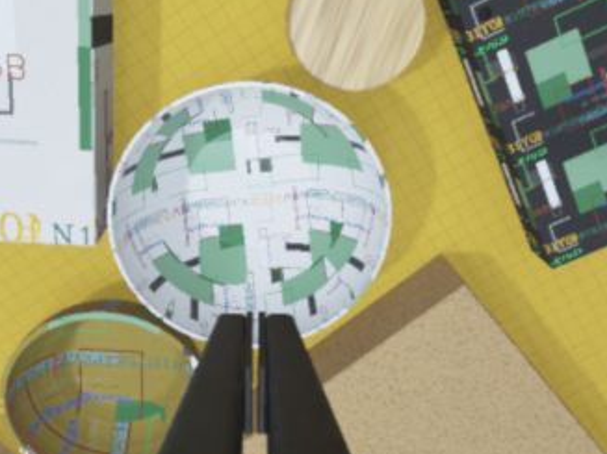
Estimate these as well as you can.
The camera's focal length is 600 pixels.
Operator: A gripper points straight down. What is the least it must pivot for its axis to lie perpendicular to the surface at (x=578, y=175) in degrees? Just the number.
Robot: 0
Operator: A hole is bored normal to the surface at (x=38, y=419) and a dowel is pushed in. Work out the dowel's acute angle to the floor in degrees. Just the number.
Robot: 19
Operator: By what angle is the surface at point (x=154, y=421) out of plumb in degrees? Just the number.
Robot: 39
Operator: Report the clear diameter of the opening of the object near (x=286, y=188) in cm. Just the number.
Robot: 11.4
